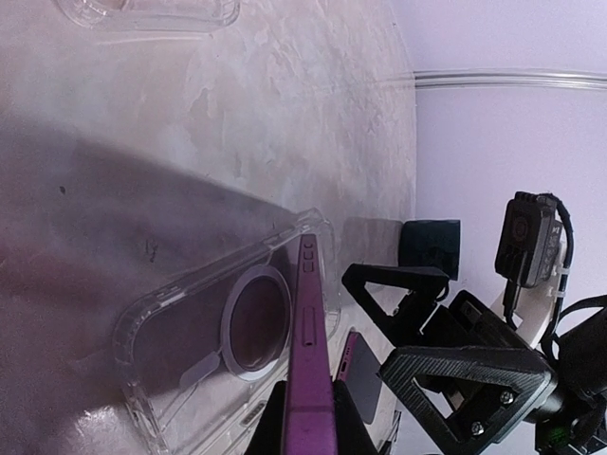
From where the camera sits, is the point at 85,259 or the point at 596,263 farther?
the point at 596,263

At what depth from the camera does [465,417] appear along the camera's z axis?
13.3 cm

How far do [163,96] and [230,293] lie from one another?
8.2 cm

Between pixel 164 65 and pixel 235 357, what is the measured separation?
0.121 meters

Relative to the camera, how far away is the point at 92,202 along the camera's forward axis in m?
0.079

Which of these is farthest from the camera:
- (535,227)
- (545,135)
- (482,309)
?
(545,135)

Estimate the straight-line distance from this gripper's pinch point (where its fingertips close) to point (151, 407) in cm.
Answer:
5.5

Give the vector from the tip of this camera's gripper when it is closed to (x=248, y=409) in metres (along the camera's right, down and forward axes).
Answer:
(-0.029, 0.038, 0.052)

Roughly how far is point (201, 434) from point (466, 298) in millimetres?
197

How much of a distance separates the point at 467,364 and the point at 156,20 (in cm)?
17.9

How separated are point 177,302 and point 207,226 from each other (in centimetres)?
3.1

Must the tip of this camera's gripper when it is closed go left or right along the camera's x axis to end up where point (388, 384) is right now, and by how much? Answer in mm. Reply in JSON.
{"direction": "right", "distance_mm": 35}

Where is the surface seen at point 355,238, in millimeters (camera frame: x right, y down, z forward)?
(42, 9, 279)

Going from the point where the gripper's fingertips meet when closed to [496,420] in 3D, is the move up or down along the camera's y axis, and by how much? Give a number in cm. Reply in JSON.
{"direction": "down", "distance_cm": 3.9}

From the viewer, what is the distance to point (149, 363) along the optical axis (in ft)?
0.317

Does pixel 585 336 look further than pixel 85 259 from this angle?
Yes

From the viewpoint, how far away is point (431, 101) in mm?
680

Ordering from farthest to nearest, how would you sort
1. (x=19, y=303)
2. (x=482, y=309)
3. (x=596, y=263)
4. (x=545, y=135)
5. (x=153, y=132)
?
(x=545, y=135)
(x=596, y=263)
(x=482, y=309)
(x=153, y=132)
(x=19, y=303)

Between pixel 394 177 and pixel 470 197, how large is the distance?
29.5cm

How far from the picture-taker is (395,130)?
431mm

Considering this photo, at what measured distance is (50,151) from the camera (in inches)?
2.62

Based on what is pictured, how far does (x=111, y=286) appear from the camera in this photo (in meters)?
0.085

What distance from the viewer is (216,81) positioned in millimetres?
122

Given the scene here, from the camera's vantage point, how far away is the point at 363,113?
29.7 centimetres

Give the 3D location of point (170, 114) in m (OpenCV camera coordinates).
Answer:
(-0.045, -0.039, 0.103)

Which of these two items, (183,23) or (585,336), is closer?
(183,23)

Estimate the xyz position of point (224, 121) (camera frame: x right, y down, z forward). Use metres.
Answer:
(-0.032, -0.043, 0.128)
